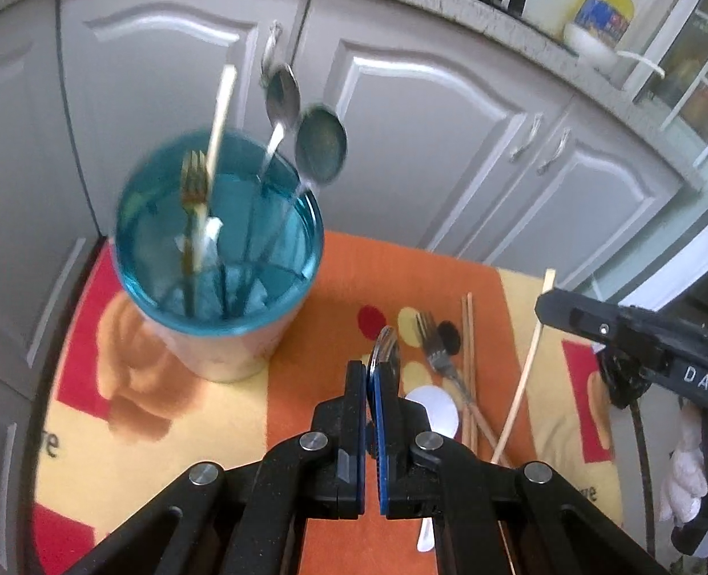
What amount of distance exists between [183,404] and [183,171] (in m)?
0.165

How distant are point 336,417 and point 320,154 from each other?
0.139 m

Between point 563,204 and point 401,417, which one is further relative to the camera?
point 563,204

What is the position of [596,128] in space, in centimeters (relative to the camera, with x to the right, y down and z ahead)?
(44.3, -29.5, 48.5)

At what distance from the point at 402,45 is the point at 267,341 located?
0.456m

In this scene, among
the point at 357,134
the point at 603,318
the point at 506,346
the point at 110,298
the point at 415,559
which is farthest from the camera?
the point at 357,134

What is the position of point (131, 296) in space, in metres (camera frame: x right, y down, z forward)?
(-0.109, 0.004, 0.148)

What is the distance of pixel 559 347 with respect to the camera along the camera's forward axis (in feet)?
1.238

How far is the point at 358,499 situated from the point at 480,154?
24.40 inches

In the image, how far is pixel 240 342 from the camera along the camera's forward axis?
0.571 feet

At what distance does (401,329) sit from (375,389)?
224mm

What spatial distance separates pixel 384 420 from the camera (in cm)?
8.9

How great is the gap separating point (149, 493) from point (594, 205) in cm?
88.7

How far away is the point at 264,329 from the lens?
0.172 m

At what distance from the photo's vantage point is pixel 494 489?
0.218ft

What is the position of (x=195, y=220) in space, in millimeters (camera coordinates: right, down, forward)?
(-99, -42, 201)

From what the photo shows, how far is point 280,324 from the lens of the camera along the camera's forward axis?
0.185m

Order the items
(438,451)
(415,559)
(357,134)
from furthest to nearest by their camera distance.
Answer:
(357,134) → (415,559) → (438,451)

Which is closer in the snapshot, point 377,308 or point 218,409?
point 218,409

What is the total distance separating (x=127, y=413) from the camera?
21.2 cm

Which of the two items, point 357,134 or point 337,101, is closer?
point 337,101

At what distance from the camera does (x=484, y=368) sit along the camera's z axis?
32.8 centimetres

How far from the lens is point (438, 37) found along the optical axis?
400 millimetres
